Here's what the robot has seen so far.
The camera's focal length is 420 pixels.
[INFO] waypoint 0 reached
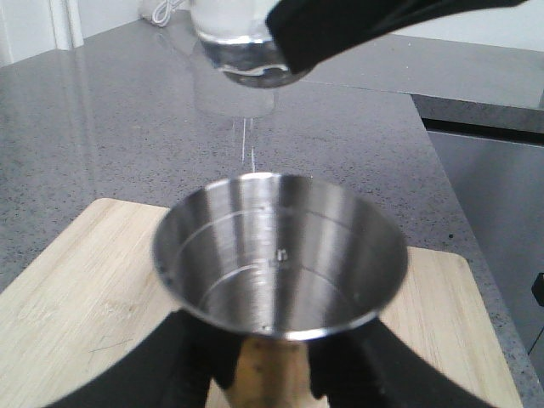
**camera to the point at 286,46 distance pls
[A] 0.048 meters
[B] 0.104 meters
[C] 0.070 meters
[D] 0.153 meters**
B

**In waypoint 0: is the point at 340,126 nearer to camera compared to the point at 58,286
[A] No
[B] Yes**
A

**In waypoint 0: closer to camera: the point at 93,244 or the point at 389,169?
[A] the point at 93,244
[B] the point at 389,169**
A

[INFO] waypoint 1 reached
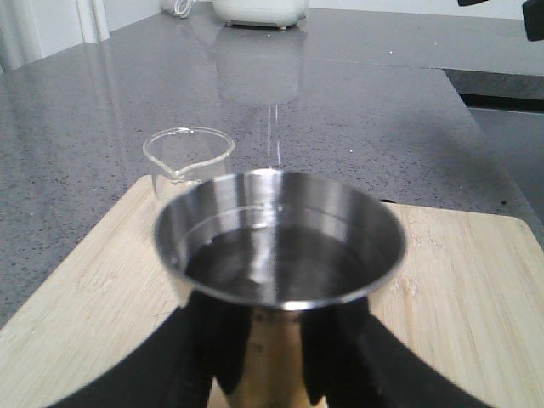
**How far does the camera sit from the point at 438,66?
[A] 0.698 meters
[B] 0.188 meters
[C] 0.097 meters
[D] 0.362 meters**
A

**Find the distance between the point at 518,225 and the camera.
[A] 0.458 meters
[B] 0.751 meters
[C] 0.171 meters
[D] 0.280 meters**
D

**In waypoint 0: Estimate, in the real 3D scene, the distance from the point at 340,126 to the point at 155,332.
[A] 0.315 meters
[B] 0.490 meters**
B

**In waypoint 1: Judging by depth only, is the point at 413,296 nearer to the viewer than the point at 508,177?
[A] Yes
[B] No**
A

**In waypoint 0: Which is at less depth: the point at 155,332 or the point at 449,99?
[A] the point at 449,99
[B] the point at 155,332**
B

